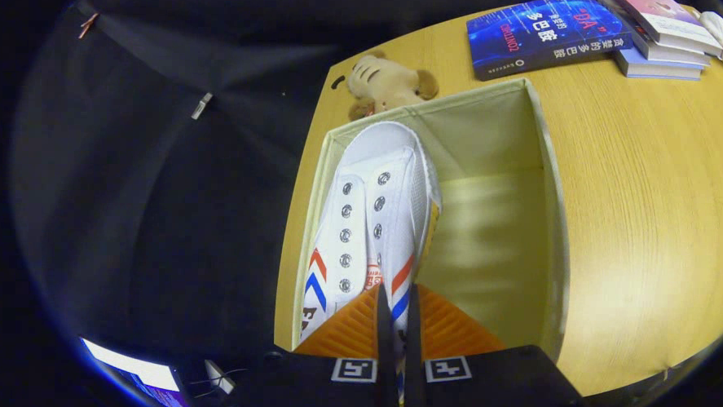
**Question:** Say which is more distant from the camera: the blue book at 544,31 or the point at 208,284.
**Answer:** point at 208,284

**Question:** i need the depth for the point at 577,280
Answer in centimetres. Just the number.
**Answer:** 20.7

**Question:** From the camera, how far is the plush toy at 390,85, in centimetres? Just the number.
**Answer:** 39.3

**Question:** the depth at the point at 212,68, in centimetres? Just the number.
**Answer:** 72.5

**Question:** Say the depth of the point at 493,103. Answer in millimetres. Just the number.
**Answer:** 169

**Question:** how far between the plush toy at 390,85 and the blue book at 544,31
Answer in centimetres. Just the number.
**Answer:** 27.3

